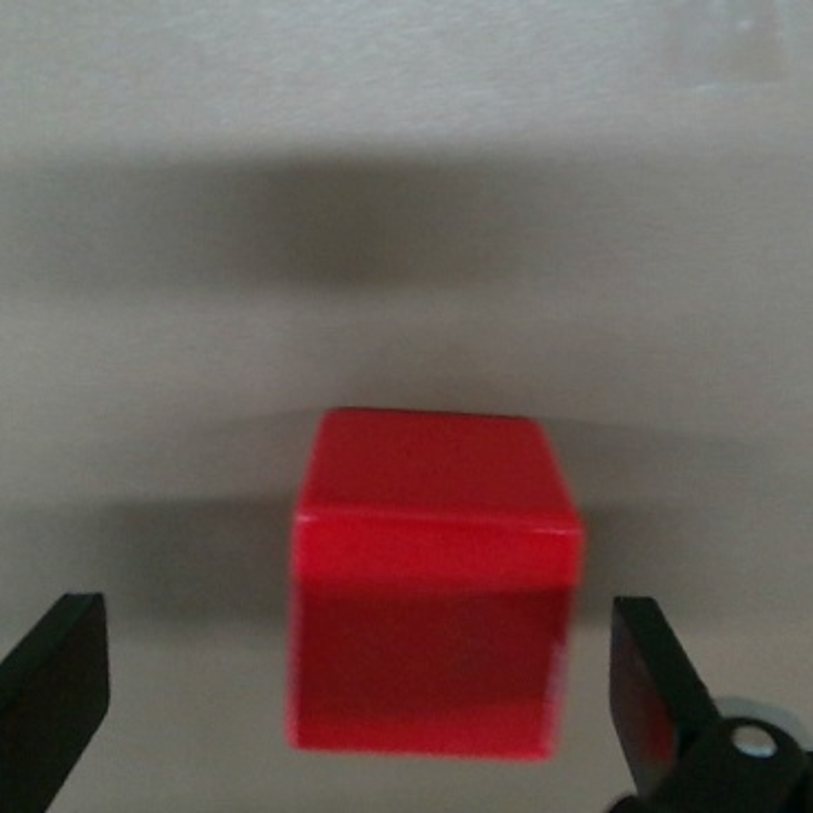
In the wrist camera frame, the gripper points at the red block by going up.
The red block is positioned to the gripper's right.
